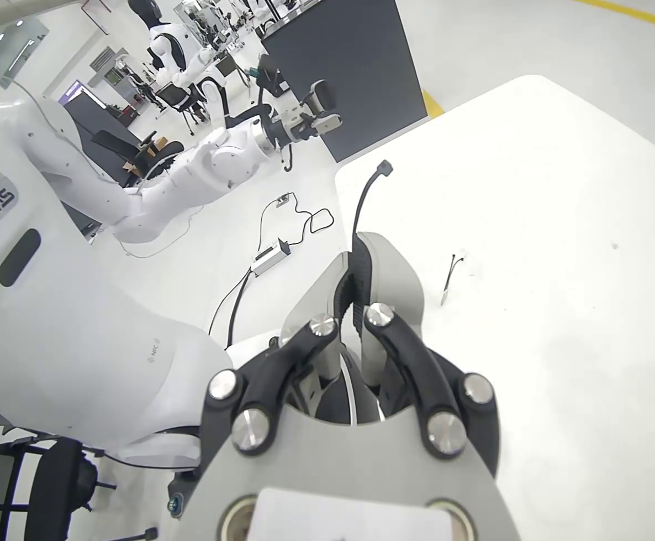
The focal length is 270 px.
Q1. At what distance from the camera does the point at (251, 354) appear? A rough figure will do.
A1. 1.0 meters

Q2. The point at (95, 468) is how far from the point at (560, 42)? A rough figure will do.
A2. 4.0 meters

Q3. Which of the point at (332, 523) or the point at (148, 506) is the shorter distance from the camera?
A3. The point at (332, 523)

